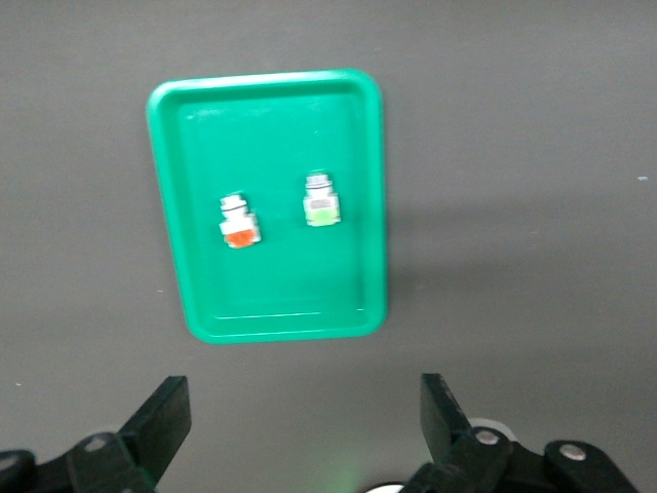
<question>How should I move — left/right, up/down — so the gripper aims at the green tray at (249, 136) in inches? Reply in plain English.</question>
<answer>Aligning the claw with the green tray in the gripper's frame takes 3.5 in to the left and 6.8 in up.</answer>
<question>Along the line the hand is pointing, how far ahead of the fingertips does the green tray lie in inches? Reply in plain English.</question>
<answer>For the fingertips to be even with the green tray, the arm must advance 13.1 in.</answer>
